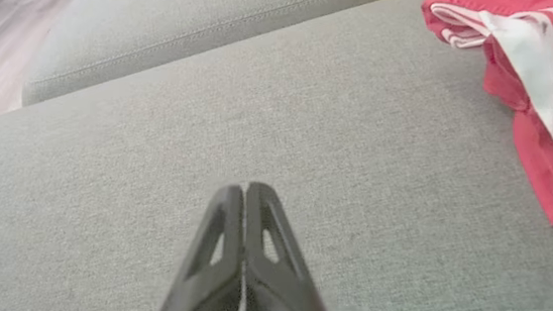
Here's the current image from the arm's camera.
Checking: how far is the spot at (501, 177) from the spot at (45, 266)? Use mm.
267 millimeters
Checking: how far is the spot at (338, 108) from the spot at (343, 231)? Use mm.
108 millimeters
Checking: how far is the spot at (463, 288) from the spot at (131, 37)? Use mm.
603 millimeters
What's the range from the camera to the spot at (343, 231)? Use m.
0.262 meters
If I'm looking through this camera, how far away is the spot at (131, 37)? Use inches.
27.6 inches
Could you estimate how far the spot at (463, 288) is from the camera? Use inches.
8.9 inches
